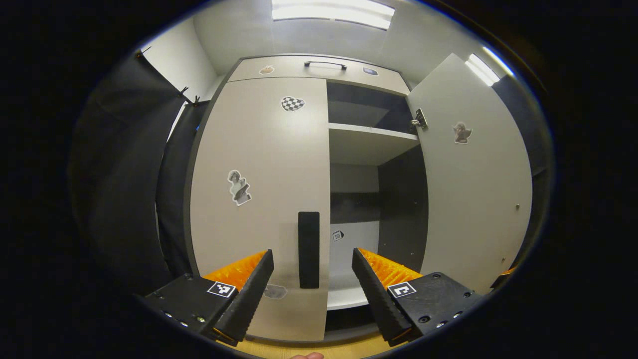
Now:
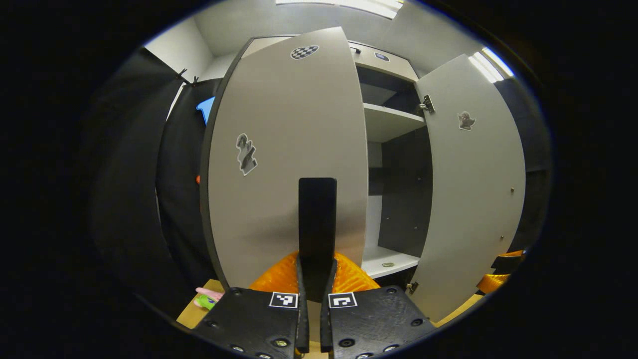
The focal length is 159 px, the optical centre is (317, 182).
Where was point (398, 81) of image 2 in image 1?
[388, 96]
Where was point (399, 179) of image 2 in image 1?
[395, 202]
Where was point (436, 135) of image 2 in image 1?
[431, 153]
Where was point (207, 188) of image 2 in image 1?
[190, 213]
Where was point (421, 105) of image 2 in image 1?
[414, 122]
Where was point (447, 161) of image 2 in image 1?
[444, 181]
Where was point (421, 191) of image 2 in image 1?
[418, 215]
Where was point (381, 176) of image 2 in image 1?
[378, 201]
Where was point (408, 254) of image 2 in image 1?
hidden
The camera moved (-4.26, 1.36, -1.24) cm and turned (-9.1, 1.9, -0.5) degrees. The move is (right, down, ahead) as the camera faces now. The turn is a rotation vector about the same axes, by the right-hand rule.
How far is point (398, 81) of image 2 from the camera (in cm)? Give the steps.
Match in image 1: (388, 96)
Lens distortion: too large to triangulate
Estimated depth ≈ 33.5 cm
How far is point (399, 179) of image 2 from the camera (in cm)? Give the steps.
Match in image 1: (395, 202)
Lens distortion: too large to triangulate
Estimated depth ≈ 47.7 cm
